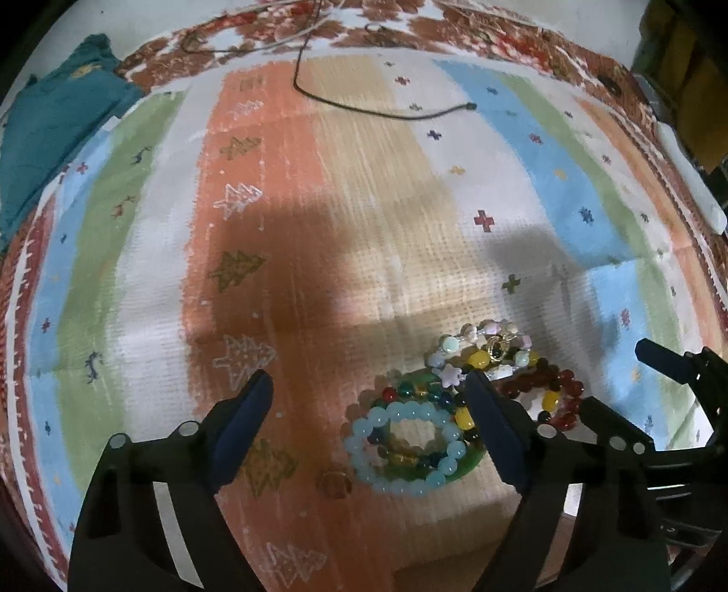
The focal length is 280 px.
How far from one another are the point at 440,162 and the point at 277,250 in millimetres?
160

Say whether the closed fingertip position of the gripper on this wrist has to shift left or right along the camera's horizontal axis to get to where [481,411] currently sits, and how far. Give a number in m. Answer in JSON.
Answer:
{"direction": "right", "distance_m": 0.042}

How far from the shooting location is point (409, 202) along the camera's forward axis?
0.20m

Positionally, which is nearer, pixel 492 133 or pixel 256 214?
pixel 256 214

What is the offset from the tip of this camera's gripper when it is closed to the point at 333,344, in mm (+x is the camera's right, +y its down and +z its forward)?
(-21, -8, 38)

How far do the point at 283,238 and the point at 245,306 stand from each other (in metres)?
0.06

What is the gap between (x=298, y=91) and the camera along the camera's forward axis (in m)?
0.25

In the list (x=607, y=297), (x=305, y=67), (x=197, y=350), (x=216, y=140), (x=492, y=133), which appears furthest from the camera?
(x=305, y=67)

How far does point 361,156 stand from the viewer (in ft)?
0.72

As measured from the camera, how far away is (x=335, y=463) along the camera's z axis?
0.465ft

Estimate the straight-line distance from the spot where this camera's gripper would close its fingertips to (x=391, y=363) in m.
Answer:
0.04

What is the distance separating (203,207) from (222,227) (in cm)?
3.3

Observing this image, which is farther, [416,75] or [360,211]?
[416,75]

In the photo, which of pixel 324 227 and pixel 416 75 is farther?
pixel 416 75

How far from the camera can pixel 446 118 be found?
250 mm

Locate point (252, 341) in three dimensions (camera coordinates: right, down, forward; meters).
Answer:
(-0.072, 0.026, 0.163)

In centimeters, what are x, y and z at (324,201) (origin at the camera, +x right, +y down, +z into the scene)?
(-3.3, -7.5, 20.1)

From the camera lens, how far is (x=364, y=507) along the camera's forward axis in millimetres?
133

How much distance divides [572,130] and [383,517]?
54.1cm

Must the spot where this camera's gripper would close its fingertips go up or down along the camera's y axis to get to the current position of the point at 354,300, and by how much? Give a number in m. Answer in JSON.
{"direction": "up", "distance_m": 0.035}

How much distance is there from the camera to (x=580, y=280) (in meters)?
0.18

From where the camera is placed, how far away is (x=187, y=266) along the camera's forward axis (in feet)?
0.57

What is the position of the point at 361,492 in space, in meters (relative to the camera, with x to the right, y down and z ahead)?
(-0.004, 0.112, 0.136)

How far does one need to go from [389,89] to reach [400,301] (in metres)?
0.26

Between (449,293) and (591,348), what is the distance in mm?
136

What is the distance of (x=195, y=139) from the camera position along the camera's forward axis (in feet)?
0.72

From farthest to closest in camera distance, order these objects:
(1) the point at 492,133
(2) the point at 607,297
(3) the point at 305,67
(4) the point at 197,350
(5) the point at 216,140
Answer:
(3) the point at 305,67 → (1) the point at 492,133 → (5) the point at 216,140 → (2) the point at 607,297 → (4) the point at 197,350
